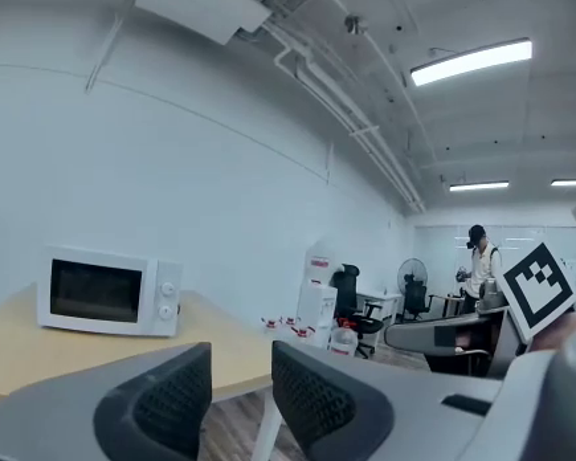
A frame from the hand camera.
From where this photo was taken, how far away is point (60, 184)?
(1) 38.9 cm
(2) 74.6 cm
2
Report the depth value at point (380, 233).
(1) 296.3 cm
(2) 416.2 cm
2
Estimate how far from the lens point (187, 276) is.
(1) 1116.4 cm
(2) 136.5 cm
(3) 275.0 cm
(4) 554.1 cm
2
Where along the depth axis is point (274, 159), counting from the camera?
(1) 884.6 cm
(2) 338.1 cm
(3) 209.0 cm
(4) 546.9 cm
3
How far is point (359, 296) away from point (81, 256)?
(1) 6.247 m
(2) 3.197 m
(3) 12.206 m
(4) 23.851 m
2
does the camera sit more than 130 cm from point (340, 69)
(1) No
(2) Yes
2
